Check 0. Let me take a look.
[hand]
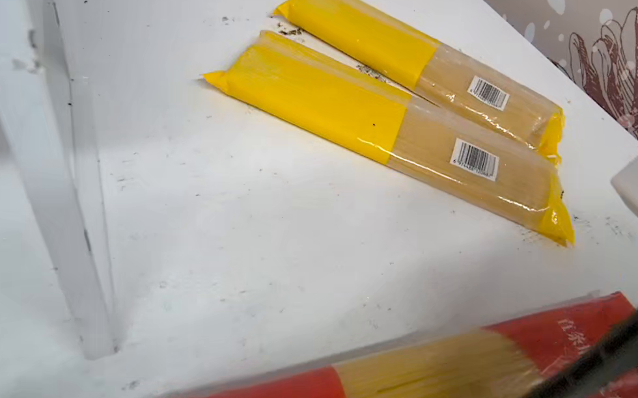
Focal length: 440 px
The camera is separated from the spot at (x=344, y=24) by 43 cm.
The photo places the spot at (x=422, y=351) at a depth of 23 cm.
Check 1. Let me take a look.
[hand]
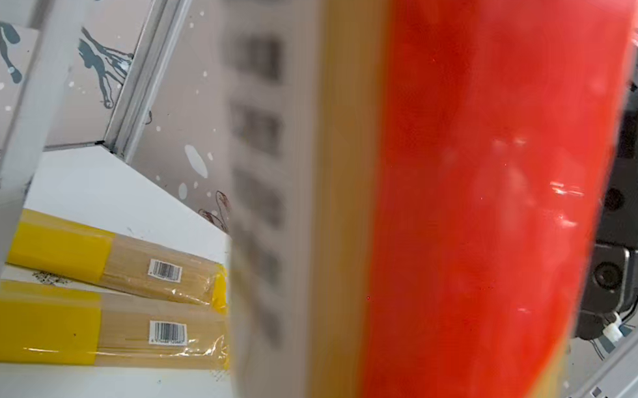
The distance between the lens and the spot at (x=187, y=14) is 80 cm.
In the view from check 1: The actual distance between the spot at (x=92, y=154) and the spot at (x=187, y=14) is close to 27 cm.
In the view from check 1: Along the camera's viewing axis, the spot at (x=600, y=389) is 38 cm out.
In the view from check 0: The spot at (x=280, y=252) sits 28 cm from the camera.
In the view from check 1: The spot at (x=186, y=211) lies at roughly 77 cm from the camera.
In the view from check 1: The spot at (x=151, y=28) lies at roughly 80 cm from the camera.
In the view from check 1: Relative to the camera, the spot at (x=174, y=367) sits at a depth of 49 cm.
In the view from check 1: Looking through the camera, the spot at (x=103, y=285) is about 53 cm away.
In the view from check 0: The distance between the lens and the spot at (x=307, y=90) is 35 cm.
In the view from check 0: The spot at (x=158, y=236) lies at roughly 27 cm from the camera.
